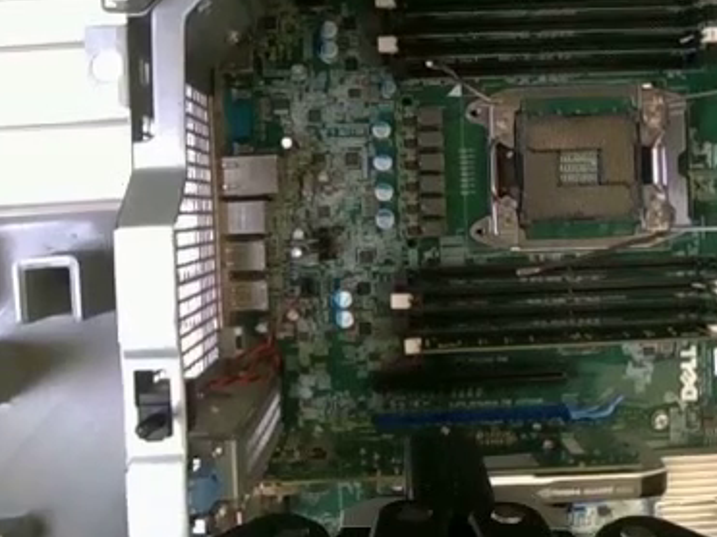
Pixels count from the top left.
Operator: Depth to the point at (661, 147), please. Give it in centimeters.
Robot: Approx. 34.8 cm.
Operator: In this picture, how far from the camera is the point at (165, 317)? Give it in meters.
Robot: Approx. 0.210 m.
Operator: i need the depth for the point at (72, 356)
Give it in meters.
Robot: Approx. 0.380 m.
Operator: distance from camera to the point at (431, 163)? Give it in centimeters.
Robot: Approx. 35.2 cm.
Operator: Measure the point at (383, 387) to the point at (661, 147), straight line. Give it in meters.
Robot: Approx. 0.173 m.
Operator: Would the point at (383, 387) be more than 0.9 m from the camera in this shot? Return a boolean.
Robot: False
